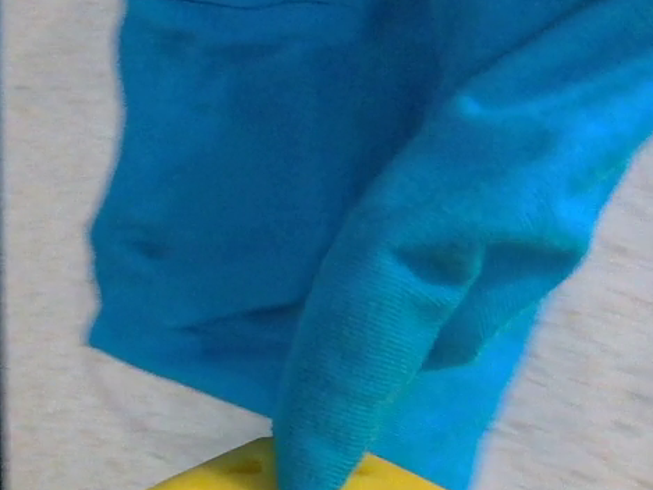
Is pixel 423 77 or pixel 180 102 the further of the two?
pixel 180 102

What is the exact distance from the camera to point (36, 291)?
0.39 m

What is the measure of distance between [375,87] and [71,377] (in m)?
0.28

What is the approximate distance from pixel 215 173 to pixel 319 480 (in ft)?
0.78

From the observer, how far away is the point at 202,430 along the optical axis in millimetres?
295

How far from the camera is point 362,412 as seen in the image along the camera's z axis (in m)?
0.07

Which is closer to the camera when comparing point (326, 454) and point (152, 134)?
point (326, 454)

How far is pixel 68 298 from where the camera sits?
0.36 meters

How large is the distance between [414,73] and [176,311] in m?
0.18

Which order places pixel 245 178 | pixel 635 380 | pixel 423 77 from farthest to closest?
pixel 245 178
pixel 423 77
pixel 635 380

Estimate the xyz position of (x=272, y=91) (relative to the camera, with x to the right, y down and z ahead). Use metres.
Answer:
(-0.027, -0.076, 0.273)

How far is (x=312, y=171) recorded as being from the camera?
0.844 ft

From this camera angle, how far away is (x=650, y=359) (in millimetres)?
188

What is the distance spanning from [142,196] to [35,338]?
16.0 cm

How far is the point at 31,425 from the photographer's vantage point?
387 mm

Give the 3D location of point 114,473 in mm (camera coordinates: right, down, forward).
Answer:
(-137, 148, 334)

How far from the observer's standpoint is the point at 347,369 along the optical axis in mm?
72

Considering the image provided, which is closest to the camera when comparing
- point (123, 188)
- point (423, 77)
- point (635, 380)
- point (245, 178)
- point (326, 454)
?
point (326, 454)

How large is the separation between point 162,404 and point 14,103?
0.27 meters

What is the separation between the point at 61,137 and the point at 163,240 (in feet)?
0.44

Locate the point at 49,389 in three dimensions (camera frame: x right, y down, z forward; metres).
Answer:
(-0.202, 0.105, 0.375)

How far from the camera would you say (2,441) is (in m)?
0.43

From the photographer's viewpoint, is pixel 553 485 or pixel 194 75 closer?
pixel 553 485
